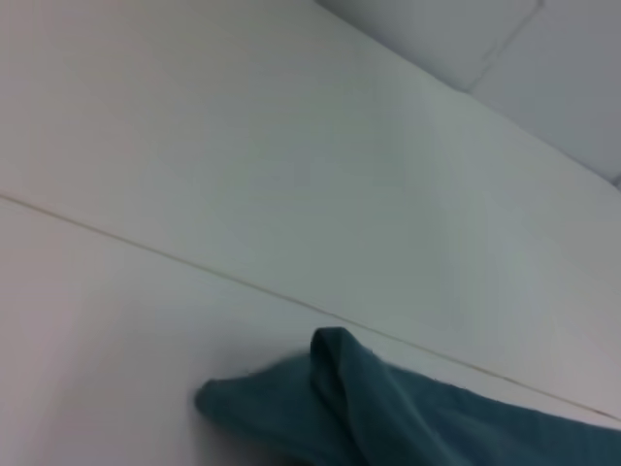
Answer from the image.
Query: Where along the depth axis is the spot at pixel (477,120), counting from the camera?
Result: Maybe 85.8 centimetres.
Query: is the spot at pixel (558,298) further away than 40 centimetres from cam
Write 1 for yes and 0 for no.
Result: 1
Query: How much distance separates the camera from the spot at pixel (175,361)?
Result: It's 27.9 centimetres away.
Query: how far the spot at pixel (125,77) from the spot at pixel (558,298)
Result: About 44.1 centimetres.
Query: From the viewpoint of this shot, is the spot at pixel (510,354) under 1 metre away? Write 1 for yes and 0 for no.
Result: 1
